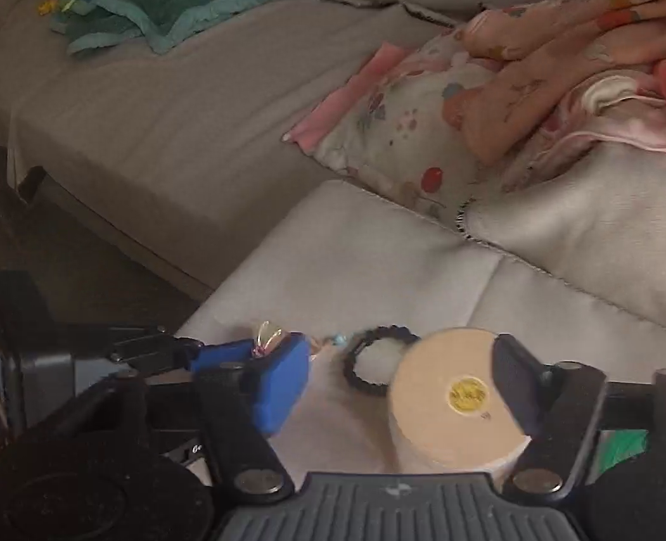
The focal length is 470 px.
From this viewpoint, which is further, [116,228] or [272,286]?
[116,228]

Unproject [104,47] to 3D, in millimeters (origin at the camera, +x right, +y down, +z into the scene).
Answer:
(-523, -469, 875)

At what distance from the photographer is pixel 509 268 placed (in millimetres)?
365

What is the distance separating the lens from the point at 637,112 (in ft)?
0.83

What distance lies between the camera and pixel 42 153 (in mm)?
833

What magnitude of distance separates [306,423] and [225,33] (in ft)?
2.49

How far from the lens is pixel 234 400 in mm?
83

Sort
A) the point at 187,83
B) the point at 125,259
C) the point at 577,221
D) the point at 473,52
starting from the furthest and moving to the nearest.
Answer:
the point at 125,259, the point at 187,83, the point at 473,52, the point at 577,221

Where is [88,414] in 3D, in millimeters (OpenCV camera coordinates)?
(-44, 26, 74)

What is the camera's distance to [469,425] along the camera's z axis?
0.20 meters

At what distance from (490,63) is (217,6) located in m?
0.61

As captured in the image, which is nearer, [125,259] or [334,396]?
[334,396]

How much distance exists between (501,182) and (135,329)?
0.30m

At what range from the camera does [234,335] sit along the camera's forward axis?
35.9 centimetres

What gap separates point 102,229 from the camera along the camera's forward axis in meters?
0.99

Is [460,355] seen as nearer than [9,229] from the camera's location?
Yes

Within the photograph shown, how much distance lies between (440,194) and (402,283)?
0.15m

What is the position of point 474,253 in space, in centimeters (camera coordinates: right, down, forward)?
(11.6, -1.4, 37.9)

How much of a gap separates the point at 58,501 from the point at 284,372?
0.220 ft

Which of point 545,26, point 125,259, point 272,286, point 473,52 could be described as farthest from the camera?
point 125,259

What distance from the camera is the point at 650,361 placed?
11.66 inches

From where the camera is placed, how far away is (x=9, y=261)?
1.10 meters

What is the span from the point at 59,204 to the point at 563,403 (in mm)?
1257
